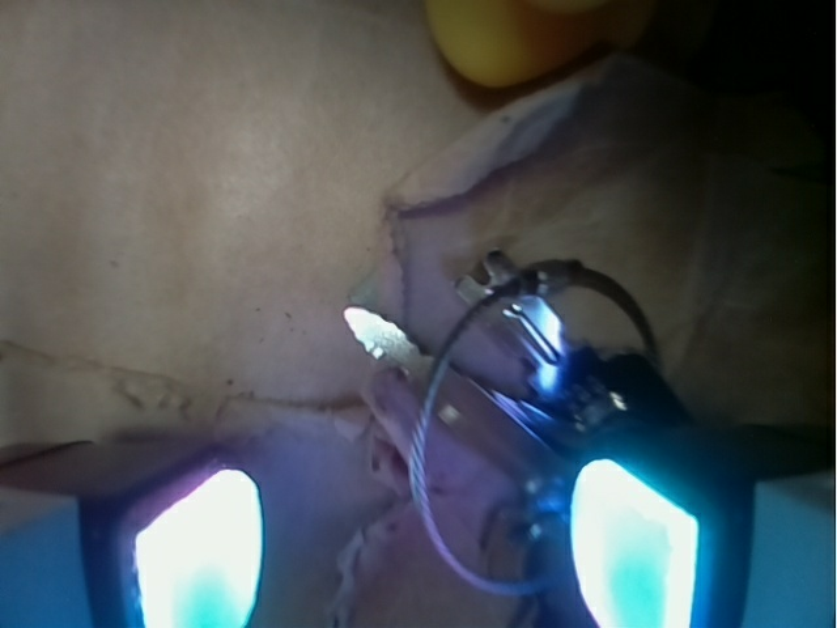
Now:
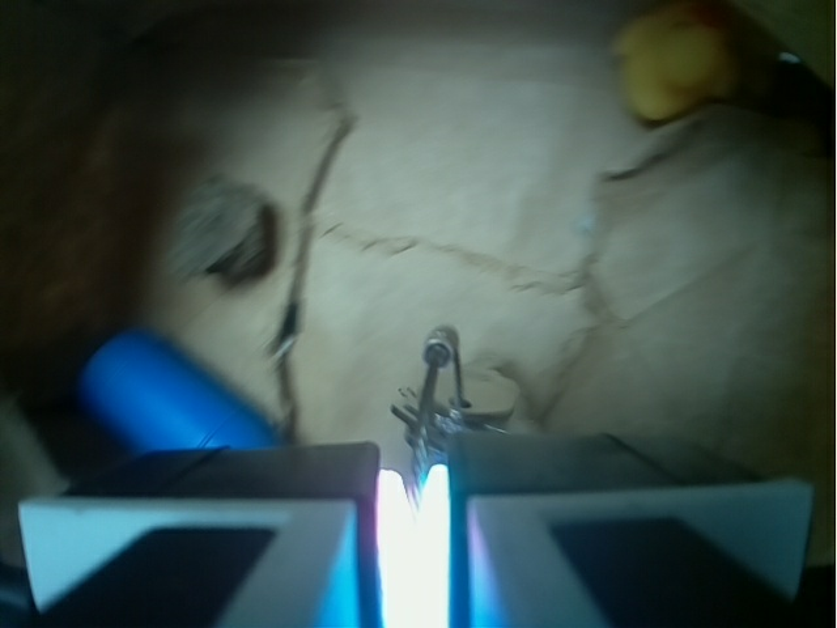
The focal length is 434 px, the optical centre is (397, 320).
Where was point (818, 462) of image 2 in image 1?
out of view
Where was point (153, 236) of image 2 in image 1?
out of view
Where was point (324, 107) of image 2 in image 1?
out of view
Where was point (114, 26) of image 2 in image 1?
out of view
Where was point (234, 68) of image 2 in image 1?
out of view
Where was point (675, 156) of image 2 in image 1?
[537, 167]
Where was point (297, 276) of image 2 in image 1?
out of view
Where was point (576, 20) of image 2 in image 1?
out of view
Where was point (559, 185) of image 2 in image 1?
[306, 228]
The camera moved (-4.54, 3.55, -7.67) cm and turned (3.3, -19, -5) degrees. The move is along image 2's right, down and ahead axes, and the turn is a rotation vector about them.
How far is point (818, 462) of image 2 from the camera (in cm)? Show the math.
Match in image 1: out of view, so can't triangulate
Estimated depth ≈ 12.6 cm
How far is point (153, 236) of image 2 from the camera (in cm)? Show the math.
Match in image 1: out of view, so can't triangulate
Estimated depth ≈ 17.6 cm
